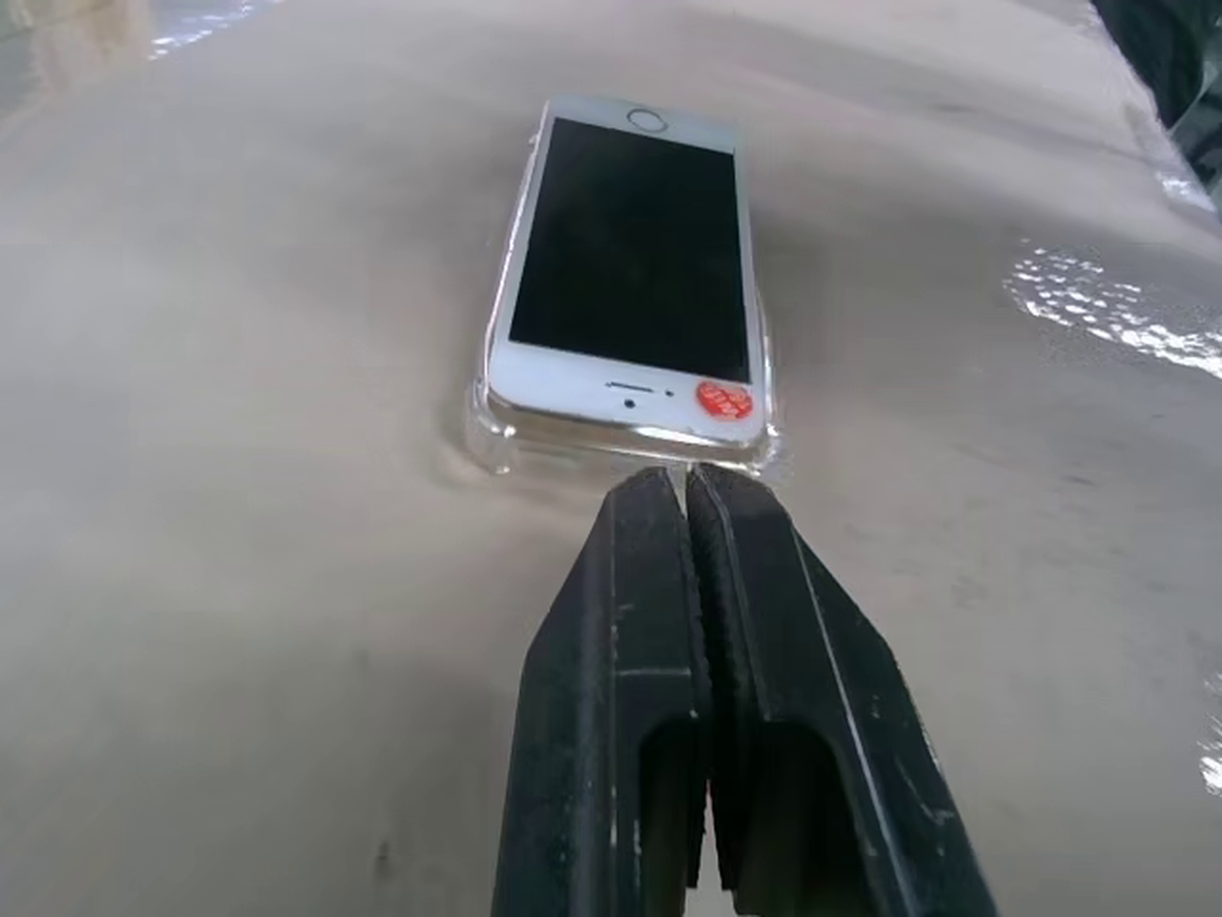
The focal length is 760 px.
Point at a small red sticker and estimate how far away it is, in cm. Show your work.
Location: (724, 400)
Edges: (696, 398), (753, 407)
Apparent size = √((753 − 696)² + (407 − 398)²) = 58 px
Physical size ≈ 1.1 cm
Depth = focal length × physical size / apparent size = 760 × 1.1 / 58 = 14.4 cm
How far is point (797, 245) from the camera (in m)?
0.200
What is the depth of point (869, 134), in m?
0.261
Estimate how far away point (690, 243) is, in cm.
17.1
